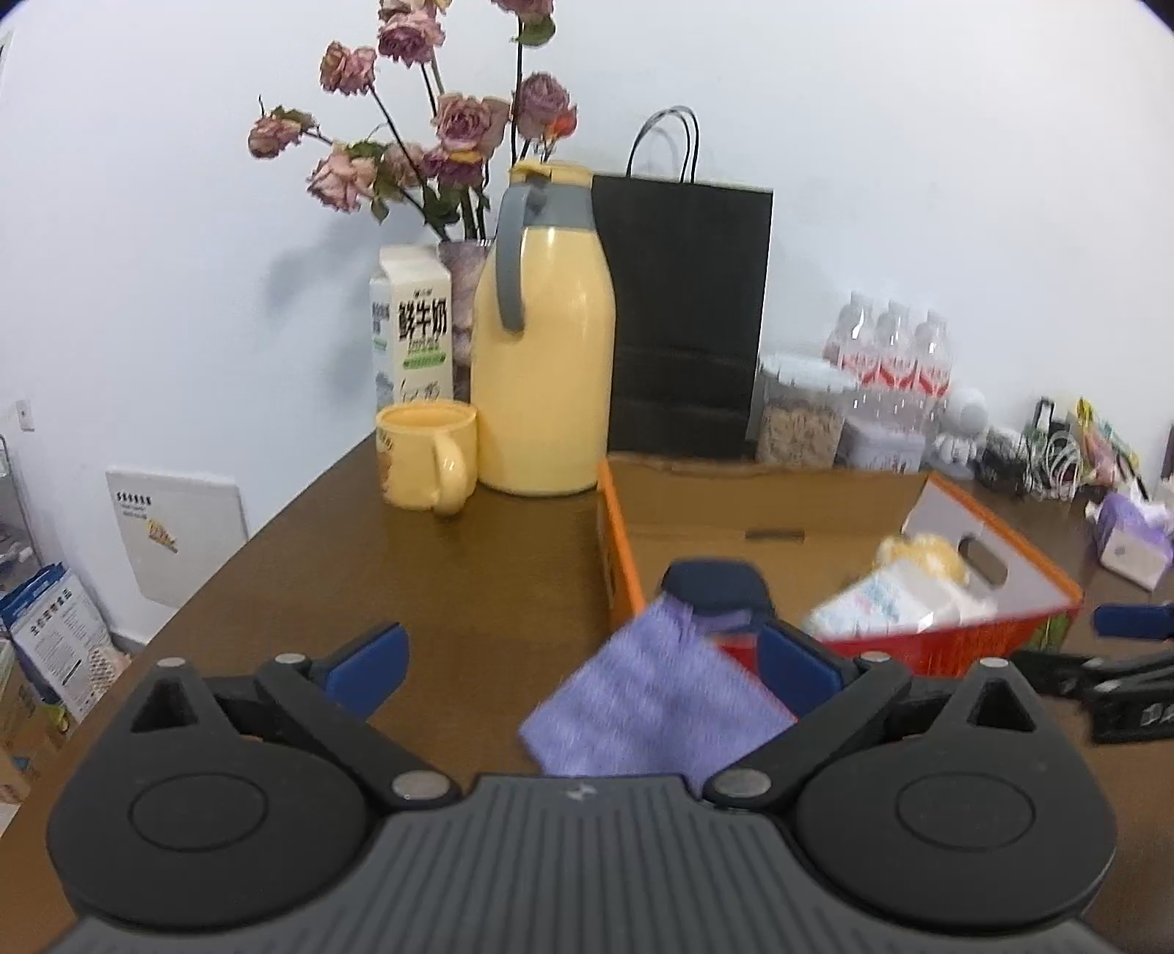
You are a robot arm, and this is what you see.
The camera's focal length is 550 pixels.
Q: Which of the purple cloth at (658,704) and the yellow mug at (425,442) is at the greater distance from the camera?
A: The yellow mug
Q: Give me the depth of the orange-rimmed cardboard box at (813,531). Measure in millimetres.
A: ~478 mm
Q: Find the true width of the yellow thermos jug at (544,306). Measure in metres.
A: ~0.133 m
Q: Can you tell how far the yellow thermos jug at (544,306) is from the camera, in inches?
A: ~18.1 in
